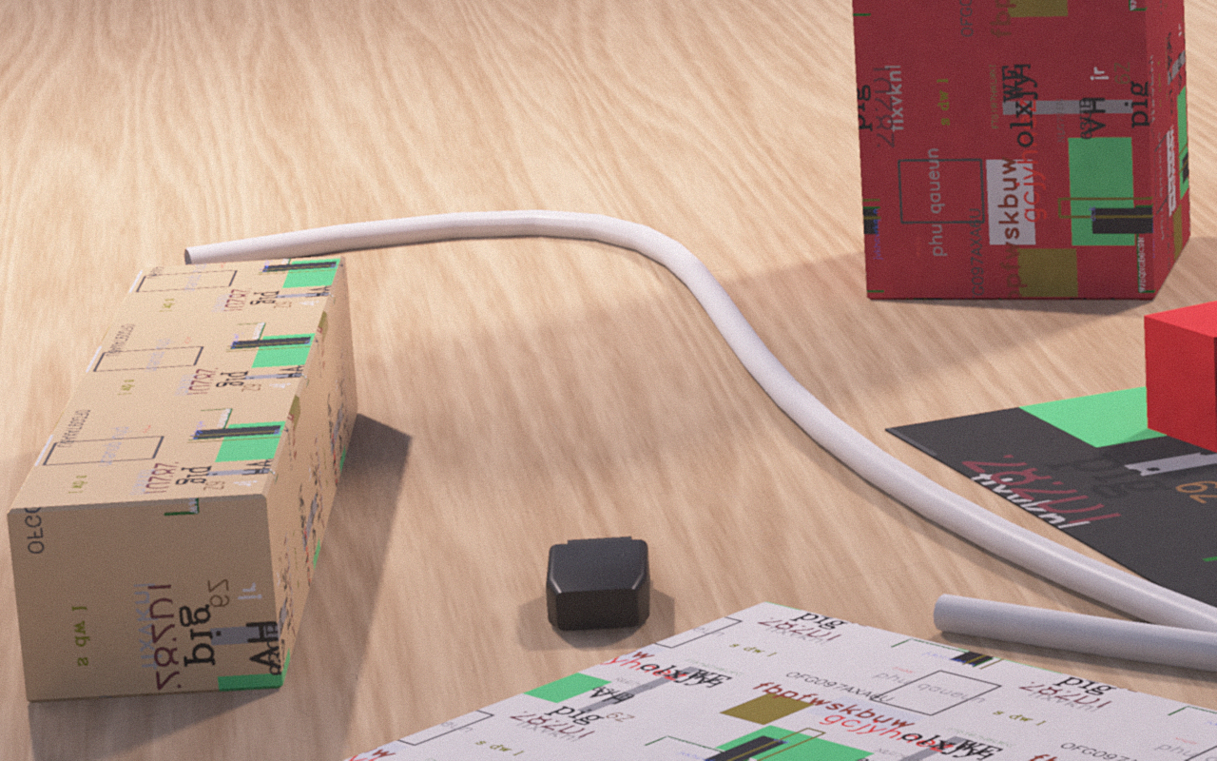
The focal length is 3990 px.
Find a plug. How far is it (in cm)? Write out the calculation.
Location: (598, 583)
Endpoints: (546, 586), (650, 580)
Size in the image = sqrt((650 - 546)**2 + (586 - 580)**2) = 104 px
True size ~ 1.9 cm
Depth = focal length * true size / size in the image = 3990 * 1.9 / 104 = 72.9 cm
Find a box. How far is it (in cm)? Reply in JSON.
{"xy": [187, 485], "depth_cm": 71.7}
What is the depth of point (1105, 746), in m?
0.64
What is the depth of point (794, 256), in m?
1.02
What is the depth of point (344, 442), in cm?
86.3
